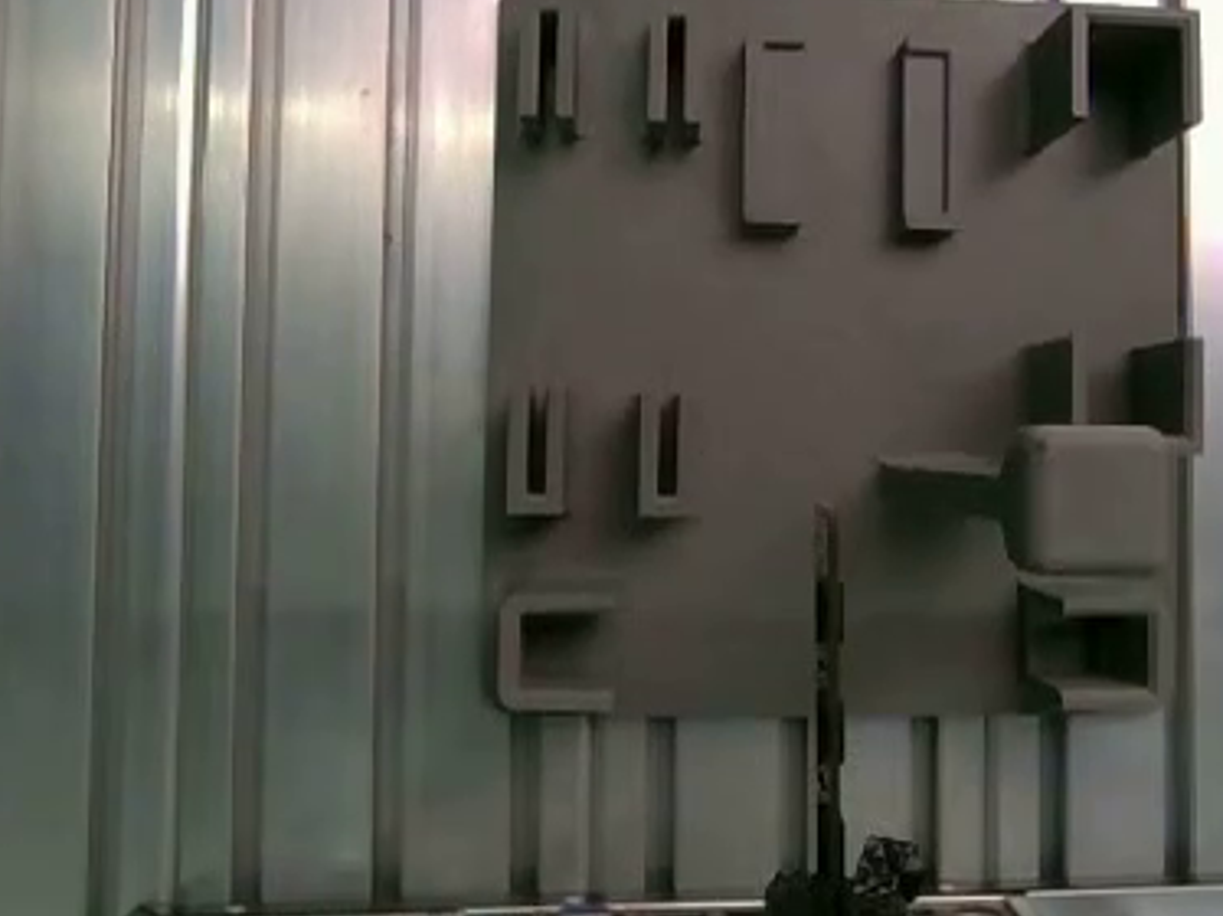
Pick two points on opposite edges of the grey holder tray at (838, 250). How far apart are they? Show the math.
True size: about 20.0 cm
Edge pixels: (491, 344), (1197, 363)
Size in the image = sqrt((1197 - 491)^2 + (363 - 344)^2) = 706 px
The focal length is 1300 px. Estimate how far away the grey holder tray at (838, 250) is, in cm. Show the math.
Depth = focal length * true size / size in the image = 1300 * 20.0 / 706 = 36.8 cm
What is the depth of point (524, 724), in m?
0.382
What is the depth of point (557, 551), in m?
0.375
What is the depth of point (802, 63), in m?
0.381
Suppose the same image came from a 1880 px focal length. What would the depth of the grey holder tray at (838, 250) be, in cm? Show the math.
Depth = focal length * true size / size in the image = 1880 * 20.0 / 706 = 53.3 cm
